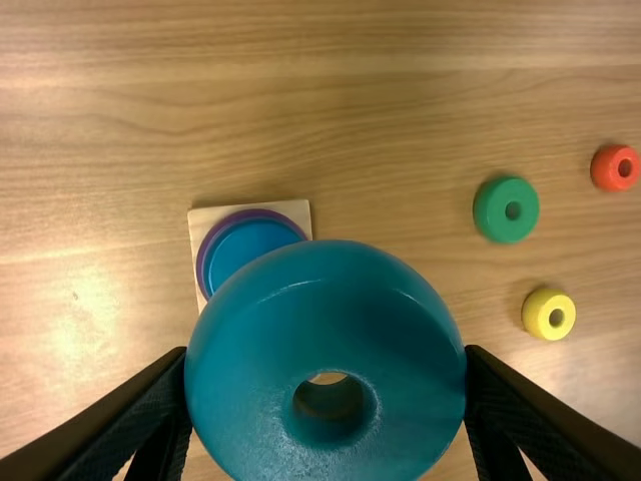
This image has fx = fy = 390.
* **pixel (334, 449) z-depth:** 8 cm
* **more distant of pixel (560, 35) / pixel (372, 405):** pixel (560, 35)
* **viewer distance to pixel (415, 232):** 33 cm
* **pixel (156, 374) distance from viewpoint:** 7 cm
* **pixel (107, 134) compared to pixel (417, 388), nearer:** pixel (417, 388)
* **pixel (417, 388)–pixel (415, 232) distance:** 26 cm
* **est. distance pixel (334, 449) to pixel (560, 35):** 40 cm
